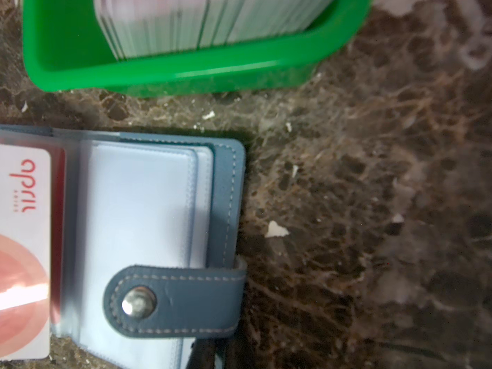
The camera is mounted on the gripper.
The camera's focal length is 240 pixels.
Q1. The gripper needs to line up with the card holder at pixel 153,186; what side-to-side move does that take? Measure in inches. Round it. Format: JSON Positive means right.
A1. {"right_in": -1}

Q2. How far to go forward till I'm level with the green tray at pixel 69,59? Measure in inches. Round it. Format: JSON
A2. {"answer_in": 1}

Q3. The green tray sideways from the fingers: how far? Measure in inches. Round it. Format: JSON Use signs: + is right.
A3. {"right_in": -2}

